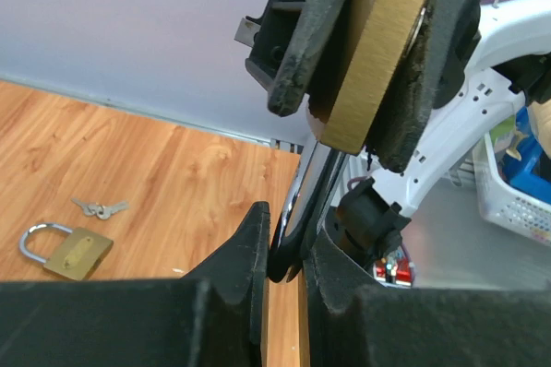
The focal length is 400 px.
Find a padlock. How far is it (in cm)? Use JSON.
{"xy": [75, 258], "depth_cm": 47.6}
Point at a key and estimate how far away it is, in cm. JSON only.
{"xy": [108, 209], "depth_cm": 55.4}
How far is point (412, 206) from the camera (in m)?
0.478
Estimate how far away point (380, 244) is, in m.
0.499
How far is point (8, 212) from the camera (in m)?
0.511
